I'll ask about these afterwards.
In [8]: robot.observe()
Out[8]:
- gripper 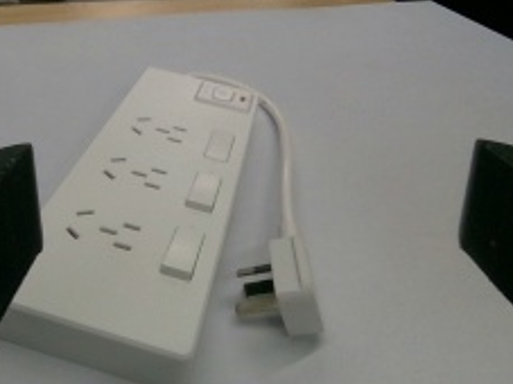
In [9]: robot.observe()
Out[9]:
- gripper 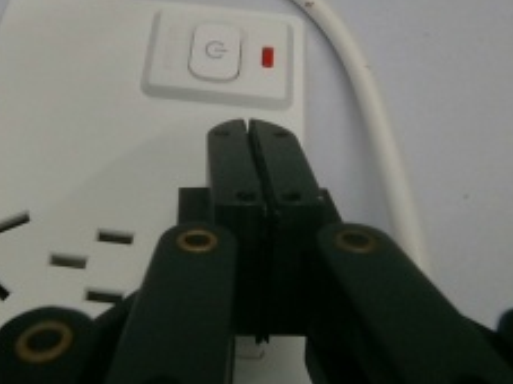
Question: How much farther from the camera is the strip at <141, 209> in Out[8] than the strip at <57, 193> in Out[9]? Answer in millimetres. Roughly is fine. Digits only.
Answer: 127

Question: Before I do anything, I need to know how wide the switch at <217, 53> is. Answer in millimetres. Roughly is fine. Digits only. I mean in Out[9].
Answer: 12

